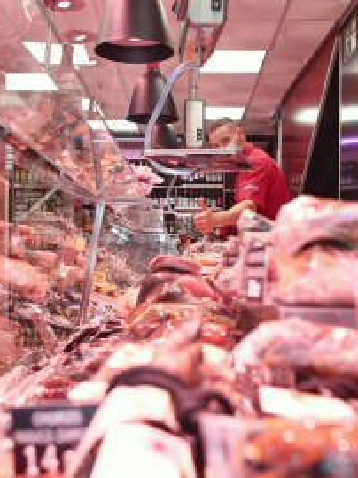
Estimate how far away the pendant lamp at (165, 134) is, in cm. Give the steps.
Edge pixels: (152, 137), (178, 137)
Physical size ≈ 28.7 cm
Size in the image = 178 - 152 = 26 px
Focal length ≈ 640 px
Distance from the camera = focal length · physical size / size in the image = 640 · 28.7 / 26 = 706.5 cm
